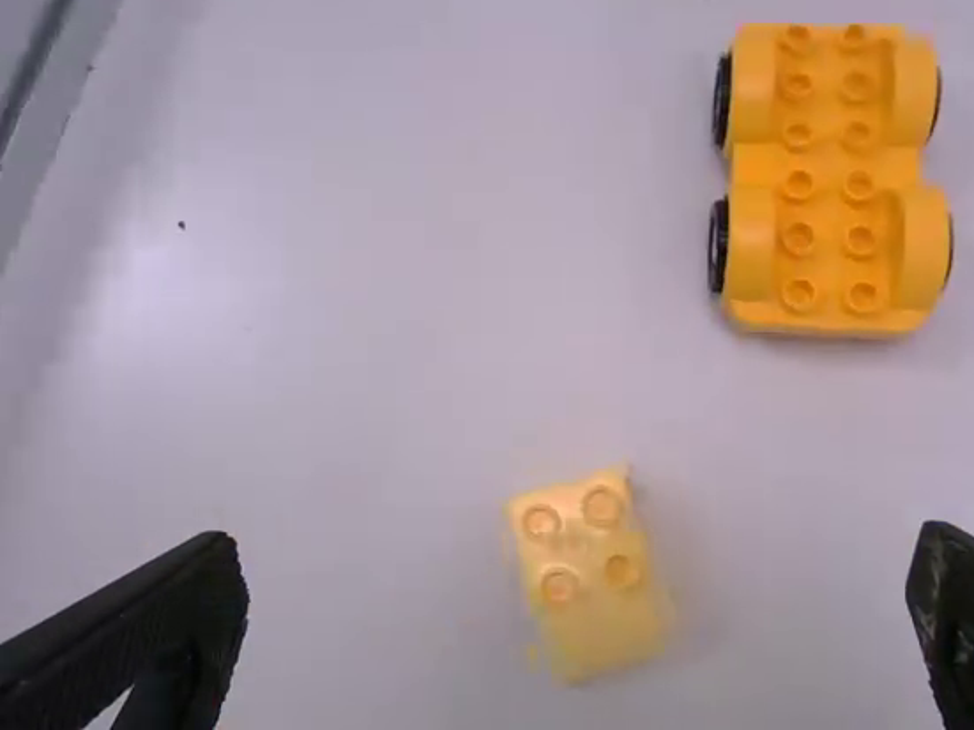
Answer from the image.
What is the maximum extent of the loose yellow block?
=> 0.047 meters
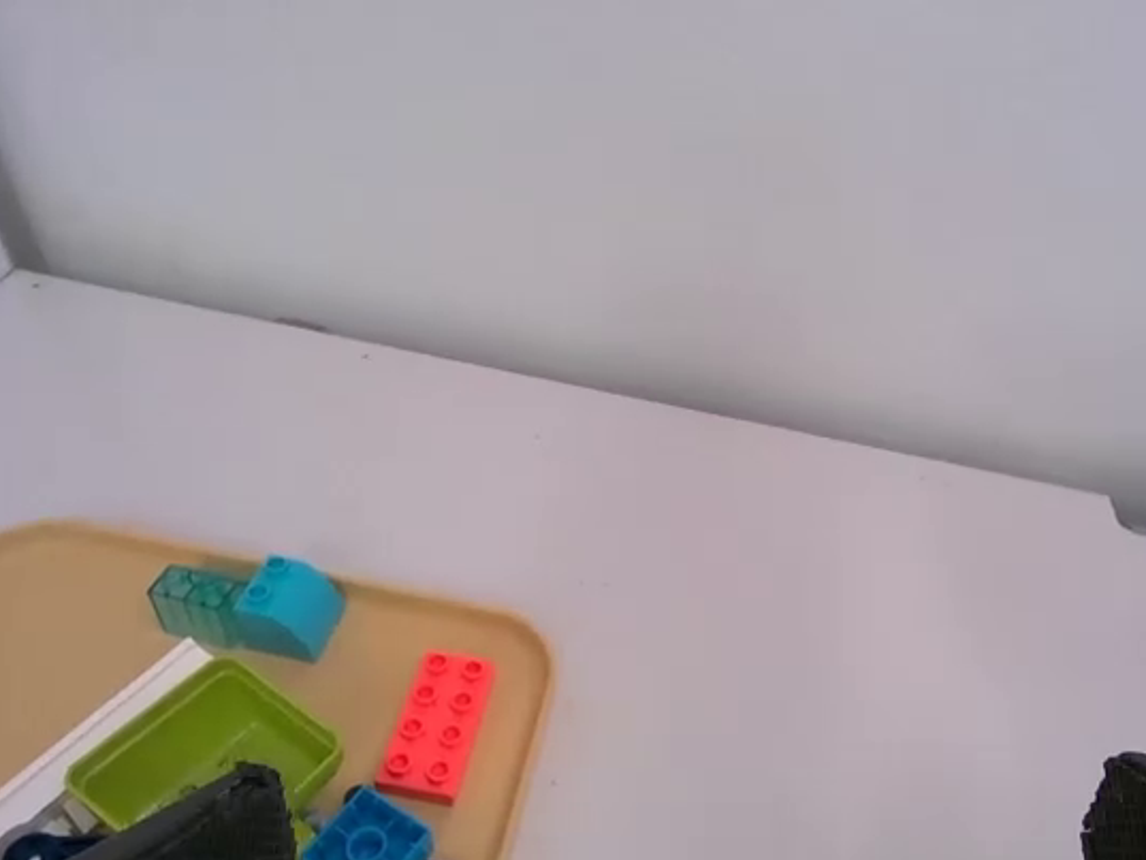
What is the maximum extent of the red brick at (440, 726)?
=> 0.063 meters
